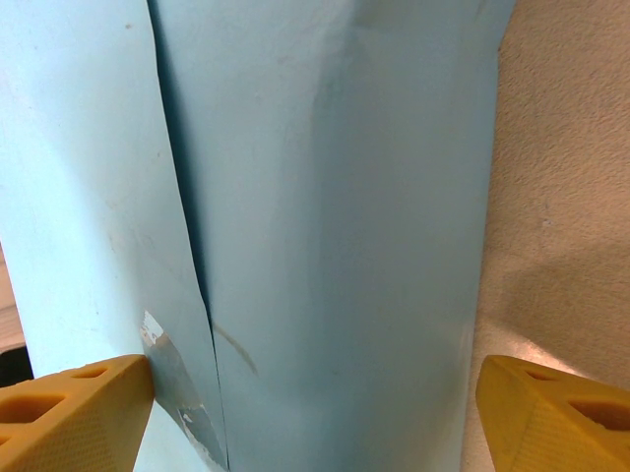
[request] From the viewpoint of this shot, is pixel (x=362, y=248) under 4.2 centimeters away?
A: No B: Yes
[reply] A: No
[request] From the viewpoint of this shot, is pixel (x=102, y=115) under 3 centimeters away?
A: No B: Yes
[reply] A: No
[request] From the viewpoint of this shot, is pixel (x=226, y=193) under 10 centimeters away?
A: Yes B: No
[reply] A: Yes
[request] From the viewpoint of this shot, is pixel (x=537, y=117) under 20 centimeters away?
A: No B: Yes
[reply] B: Yes
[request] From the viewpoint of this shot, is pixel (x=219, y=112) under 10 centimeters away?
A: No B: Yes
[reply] B: Yes
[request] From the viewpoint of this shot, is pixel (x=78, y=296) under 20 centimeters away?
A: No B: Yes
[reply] B: Yes
